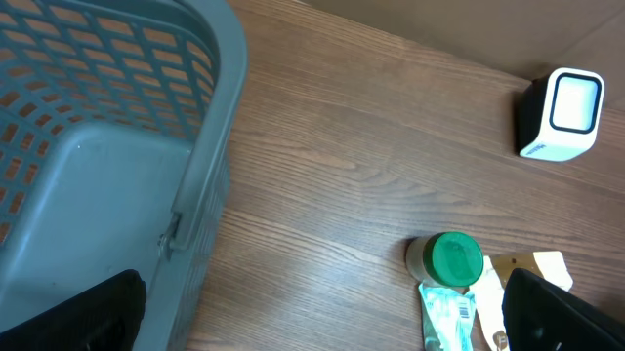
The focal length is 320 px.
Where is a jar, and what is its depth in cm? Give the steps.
Pixel: (443, 254)
Edges: (406, 259), (482, 259)
Size in the image = 482 − 406 = 76 px
Physical size ≈ 9.7 cm
Depth = focal length × physical size ÷ size in the image = 320 × 9.7 ÷ 76 = 40.8 cm
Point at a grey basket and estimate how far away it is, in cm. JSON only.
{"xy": [124, 68], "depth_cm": 28.8}
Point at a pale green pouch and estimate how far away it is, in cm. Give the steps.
Pixel: (447, 311)
Edges: (422, 317), (474, 317)
Size in the image = 474 − 422 = 52 px
Physical size ≈ 6.7 cm
Depth = focal length × physical size ÷ size in the image = 320 × 6.7 ÷ 52 = 41.2 cm
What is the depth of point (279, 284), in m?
0.428
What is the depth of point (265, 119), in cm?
48.9
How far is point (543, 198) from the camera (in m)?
0.502
